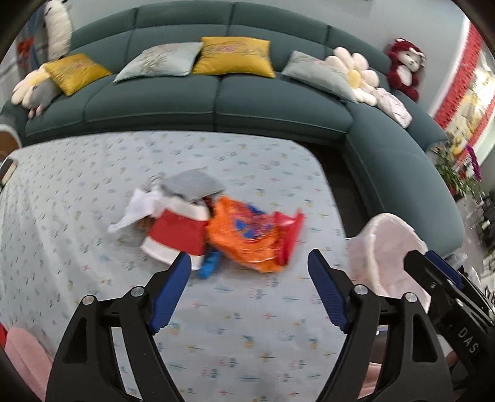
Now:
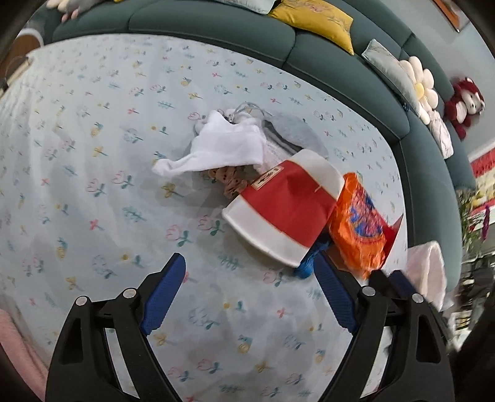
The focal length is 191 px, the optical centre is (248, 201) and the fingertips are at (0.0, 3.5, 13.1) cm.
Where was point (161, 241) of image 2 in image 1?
[120, 269]
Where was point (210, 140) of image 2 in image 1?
[131, 207]
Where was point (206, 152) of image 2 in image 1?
[129, 215]
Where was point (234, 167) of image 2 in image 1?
[141, 220]
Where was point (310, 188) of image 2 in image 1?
[176, 219]
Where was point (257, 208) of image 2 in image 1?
[158, 239]
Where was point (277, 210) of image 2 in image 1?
[166, 237]
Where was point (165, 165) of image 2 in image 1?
[112, 227]
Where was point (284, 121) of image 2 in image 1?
[172, 180]
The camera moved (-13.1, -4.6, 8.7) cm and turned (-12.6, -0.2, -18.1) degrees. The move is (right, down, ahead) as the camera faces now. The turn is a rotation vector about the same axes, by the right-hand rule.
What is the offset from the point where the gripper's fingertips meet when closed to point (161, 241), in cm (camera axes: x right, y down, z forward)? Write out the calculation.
Same point in image 1: (120, 269)
Lens distortion: too large to triangulate
Depth ≈ 14.9 cm
Right of the camera ≈ -7.4 cm
Down from the camera ≈ 3.4 cm
From the fingertips = (right, down, depth) - fingertips = (-7.4, 3.4, 14.9) - (0.0, 3.5, 13.1) = (-7.4, -0.1, 1.8) cm
If I closed now, would that point be between the fingertips? no
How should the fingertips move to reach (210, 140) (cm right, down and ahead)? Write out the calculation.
Same point in image 1: (131, 207)
Lens distortion: too large to triangulate
Depth ≈ 15.5 cm
Right of the camera ≈ -3.2 cm
Down from the camera ≈ -5.2 cm
From the fingertips = (right, down, depth) - fingertips = (-3.2, -5.2, 15.5) - (0.0, 3.5, 13.1) = (-3.2, -8.7, 2.4) cm
If I closed now, would that point be between the fingertips? no
